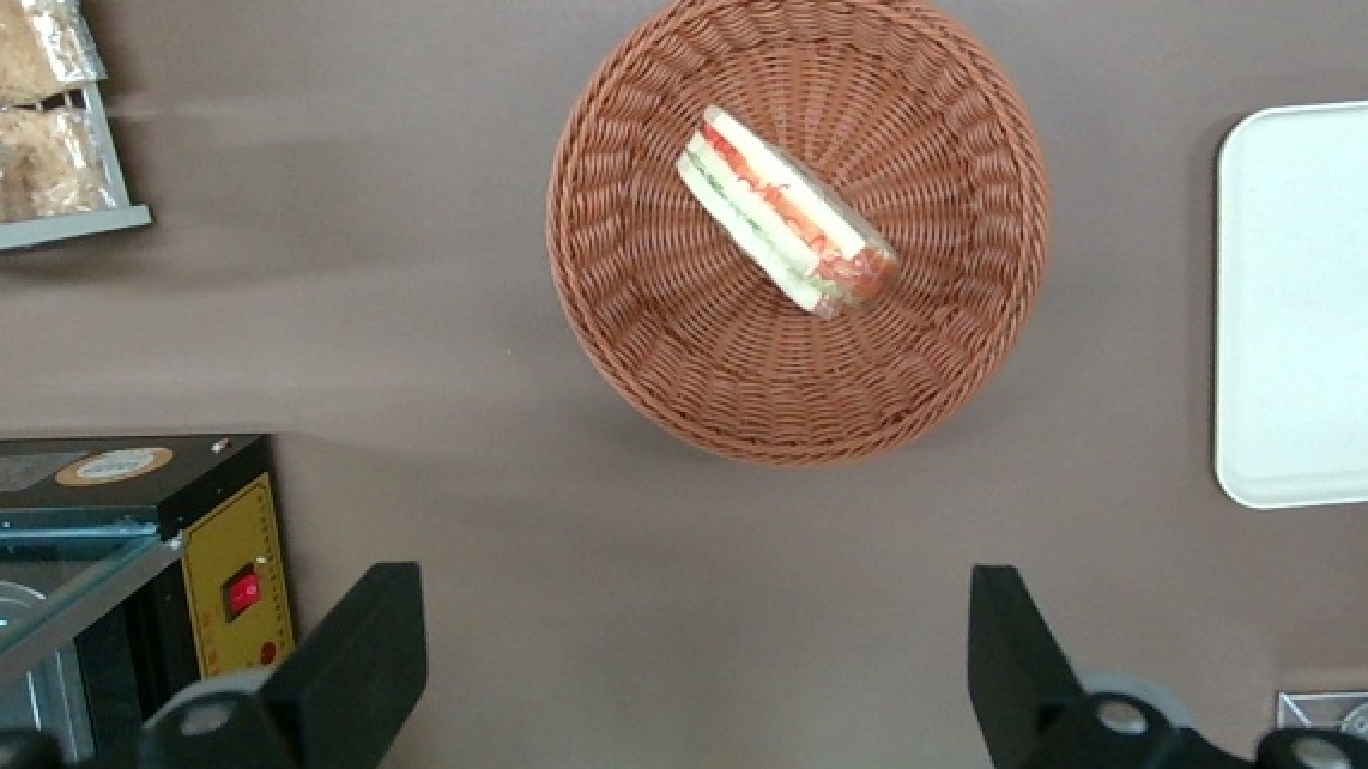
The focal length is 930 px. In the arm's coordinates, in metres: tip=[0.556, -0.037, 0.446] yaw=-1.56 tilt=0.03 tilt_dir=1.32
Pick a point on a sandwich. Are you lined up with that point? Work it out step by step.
Sandwich: pixel (784, 214)
Going straight down, the gripper lands at: (770, 253)
Offset right in the image ≈ 0.010 m
Offset up in the image ≈ 0.035 m
Image right, in the arm's axes = (cos(yaw), sin(yaw)) = (cos(-1.56), sin(-1.56)) = (0.011, -1.000)
Image up, in the arm's axes = (-sin(yaw), cos(yaw)) = (1.000, 0.011)
Move = offset right × image right + offset up × image up = 0.010 × (0.011, -1.000) + 0.035 × (1.000, 0.011) = (0.035, -0.010) m
Target = tip + move = (0.556, -0.037) + (0.035, -0.010) = (0.591, -0.047) m
Distance to move = √(0.035² + (-0.010)²) = 0.036 m
Lined up (within 0.02 m)? 0.036 ≥ 0.02, so no
